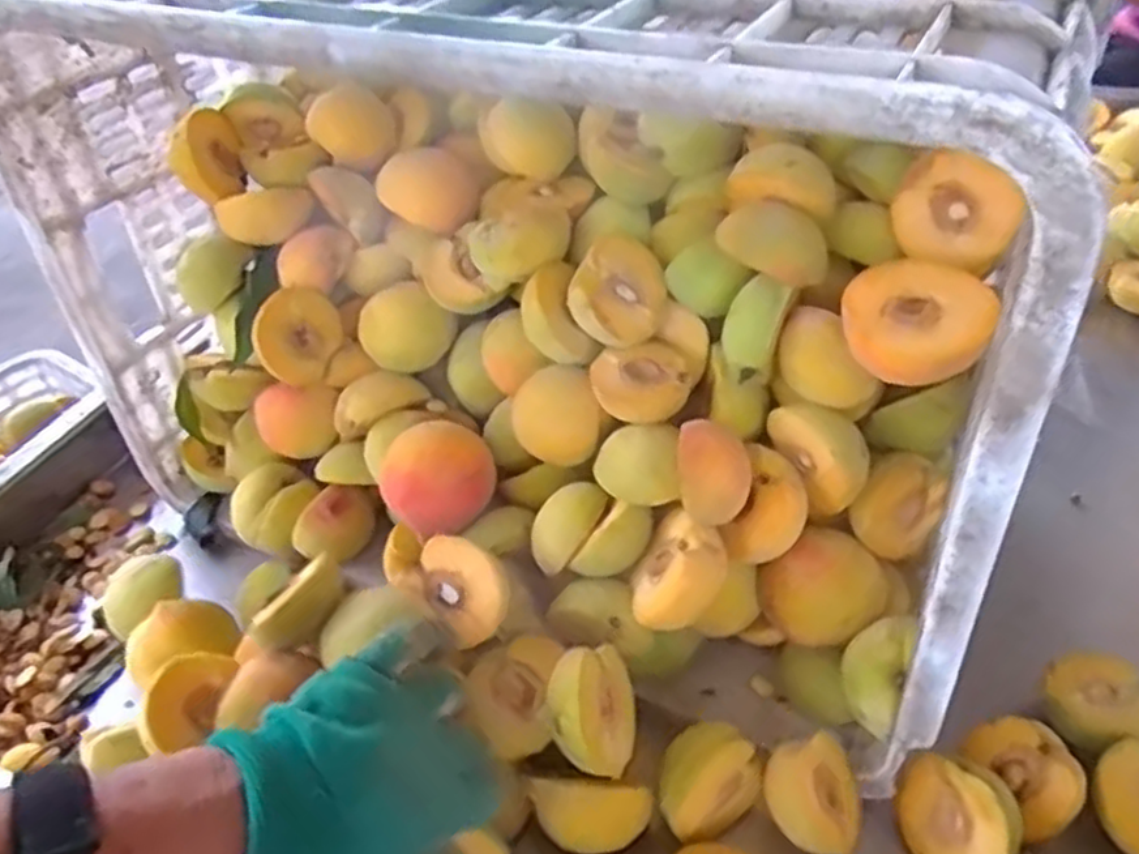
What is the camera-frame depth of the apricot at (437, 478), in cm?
51.2
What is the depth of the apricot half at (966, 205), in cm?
43.3
